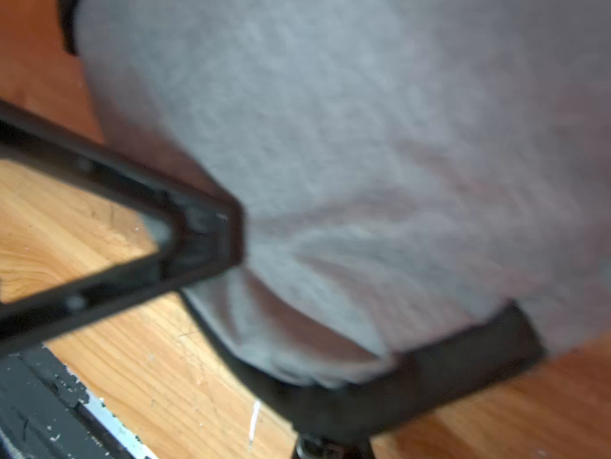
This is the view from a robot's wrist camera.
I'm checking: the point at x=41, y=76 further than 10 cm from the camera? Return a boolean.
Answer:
true
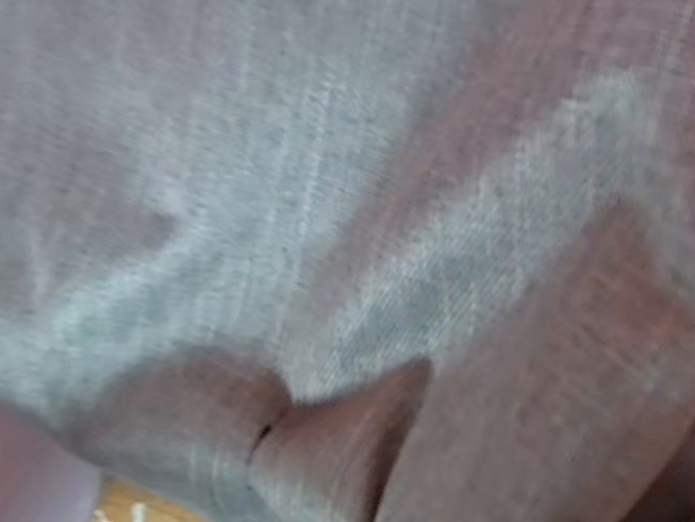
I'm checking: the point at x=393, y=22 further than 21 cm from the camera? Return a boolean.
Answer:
false
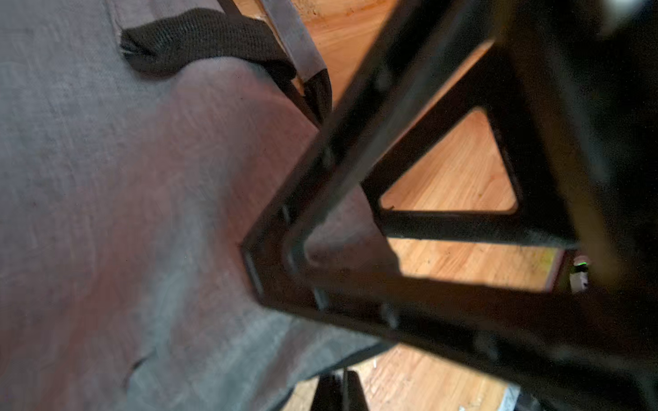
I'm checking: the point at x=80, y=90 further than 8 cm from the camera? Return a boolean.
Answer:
true
